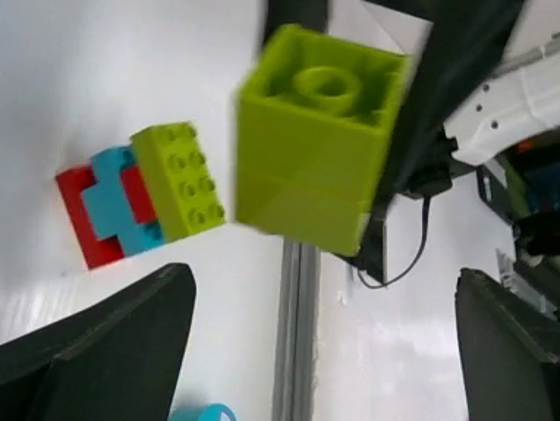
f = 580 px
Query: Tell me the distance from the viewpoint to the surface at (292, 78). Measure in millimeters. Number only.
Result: 140
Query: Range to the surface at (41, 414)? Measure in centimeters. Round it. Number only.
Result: 8
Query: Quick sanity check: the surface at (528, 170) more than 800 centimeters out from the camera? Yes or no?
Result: No
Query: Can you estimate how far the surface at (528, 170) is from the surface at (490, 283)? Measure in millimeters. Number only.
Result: 4376
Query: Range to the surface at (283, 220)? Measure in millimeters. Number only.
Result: 139
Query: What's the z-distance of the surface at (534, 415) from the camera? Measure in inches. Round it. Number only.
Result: 3
